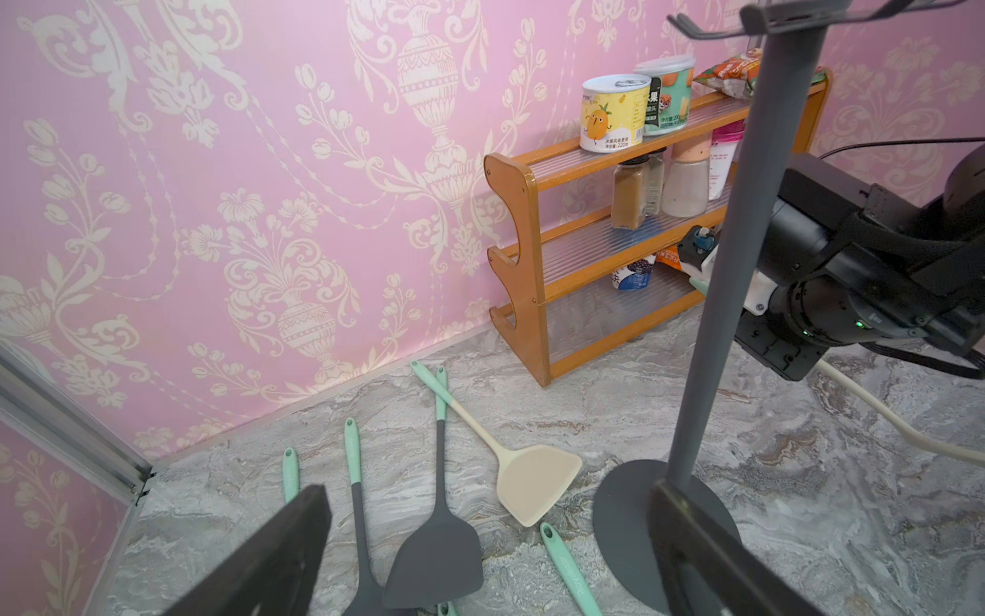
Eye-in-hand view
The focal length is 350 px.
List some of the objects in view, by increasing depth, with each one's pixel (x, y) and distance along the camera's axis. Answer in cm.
1. mint green handled utensil: [571, 574], 33.4 cm
2. dark gray spatula: [440, 562], 34.6 cm
3. yellow white can: [613, 107], 37.9 cm
4. beige spatula: [530, 480], 39.7 cm
5. green can: [668, 104], 40.7 cm
6. orange snack bag: [735, 76], 48.2 cm
7. mint green handled utensil: [290, 463], 48.2 cm
8. dark gray spatula: [353, 442], 49.0 cm
9. clear plastic jar: [631, 176], 49.0 cm
10. clear plastic jar: [656, 160], 50.6 cm
11. clear plastic jar: [685, 192], 51.8 cm
12. wooden shelf rack: [564, 311], 64.3 cm

